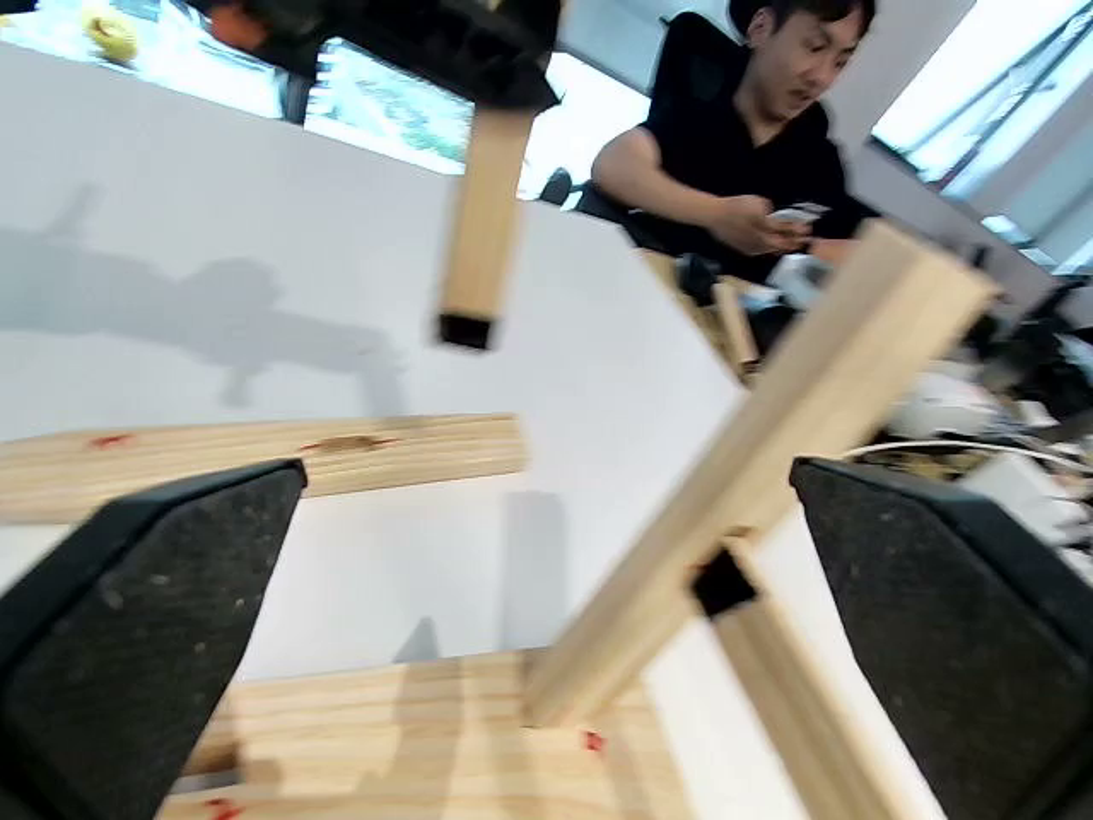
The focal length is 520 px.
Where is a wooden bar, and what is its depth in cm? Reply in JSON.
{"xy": [894, 308], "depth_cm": 12.5}
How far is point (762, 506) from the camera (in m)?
0.161
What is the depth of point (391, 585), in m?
0.250
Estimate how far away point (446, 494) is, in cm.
29.7
